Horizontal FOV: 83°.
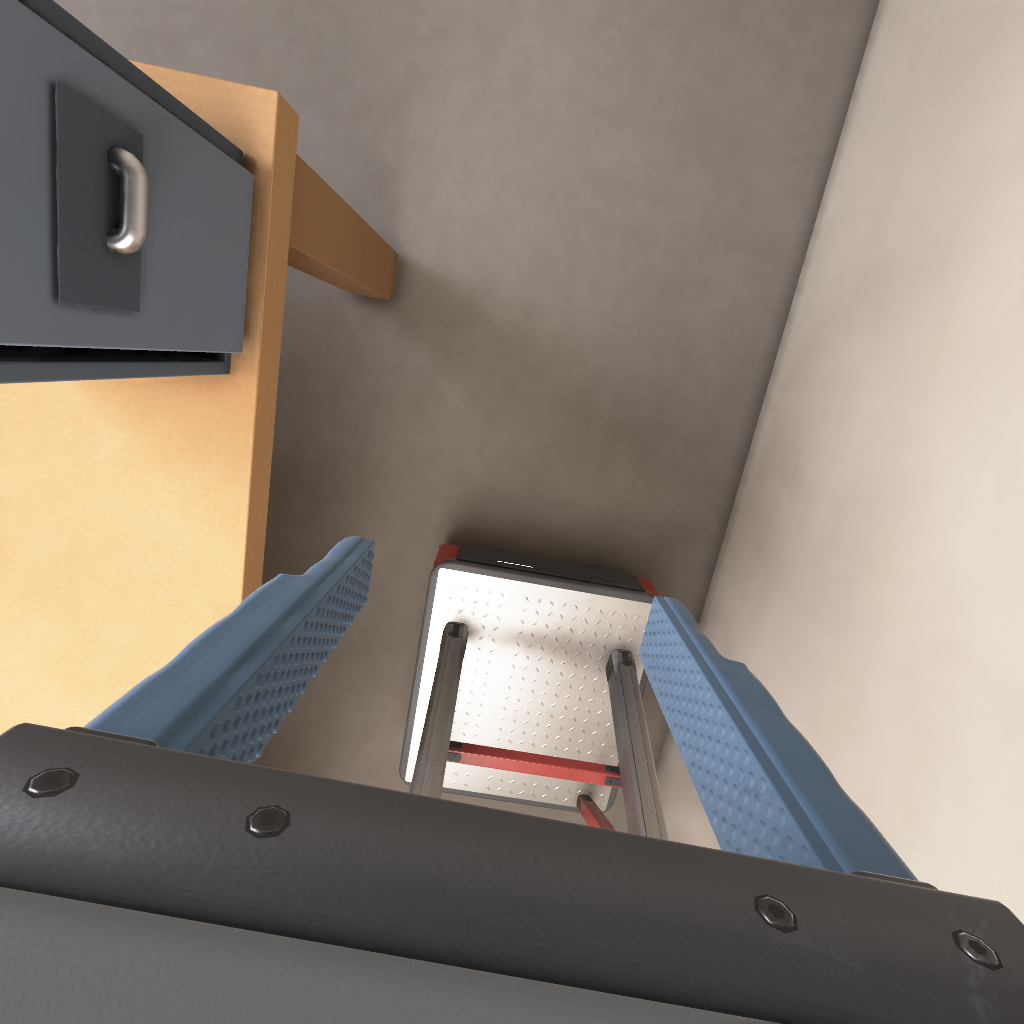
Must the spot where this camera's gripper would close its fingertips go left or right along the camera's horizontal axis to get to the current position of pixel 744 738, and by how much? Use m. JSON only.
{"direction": "right", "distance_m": 0.051}

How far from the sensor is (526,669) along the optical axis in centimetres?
132.0

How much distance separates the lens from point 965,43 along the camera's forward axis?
88.7 centimetres

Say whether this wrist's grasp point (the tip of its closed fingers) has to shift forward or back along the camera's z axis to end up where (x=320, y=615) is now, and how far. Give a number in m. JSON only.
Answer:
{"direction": "back", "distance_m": 0.060}

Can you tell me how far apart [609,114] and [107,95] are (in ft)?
3.66

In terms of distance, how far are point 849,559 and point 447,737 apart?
74.8 centimetres

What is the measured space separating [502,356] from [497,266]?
0.19 m

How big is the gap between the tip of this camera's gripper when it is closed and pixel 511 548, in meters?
1.24

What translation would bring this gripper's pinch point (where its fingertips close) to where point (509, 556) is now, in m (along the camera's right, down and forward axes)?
(-0.005, 0.074, 1.150)

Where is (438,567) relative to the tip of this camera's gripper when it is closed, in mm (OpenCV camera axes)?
(-160, 91, 1052)

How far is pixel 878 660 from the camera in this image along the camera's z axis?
0.84m

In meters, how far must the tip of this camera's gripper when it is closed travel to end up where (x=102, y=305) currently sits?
0.38

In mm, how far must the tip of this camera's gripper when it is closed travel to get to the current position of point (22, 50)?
392

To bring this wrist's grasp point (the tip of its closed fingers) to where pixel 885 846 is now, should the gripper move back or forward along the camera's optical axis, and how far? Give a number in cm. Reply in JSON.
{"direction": "back", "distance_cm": 10.9}

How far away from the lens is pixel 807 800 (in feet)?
0.34

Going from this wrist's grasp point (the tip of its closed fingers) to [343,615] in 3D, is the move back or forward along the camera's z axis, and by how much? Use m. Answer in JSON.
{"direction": "back", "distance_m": 0.034}

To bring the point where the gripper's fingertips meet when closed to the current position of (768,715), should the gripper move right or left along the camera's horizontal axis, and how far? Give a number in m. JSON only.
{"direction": "right", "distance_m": 0.061}

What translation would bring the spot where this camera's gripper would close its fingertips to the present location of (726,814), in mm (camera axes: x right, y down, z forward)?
(47, 34, -83)

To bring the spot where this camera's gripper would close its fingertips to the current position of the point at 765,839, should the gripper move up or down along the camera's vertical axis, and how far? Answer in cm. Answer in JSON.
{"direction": "down", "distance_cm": 3.0}

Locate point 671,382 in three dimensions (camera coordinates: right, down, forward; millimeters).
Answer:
(374, -304, 1346)
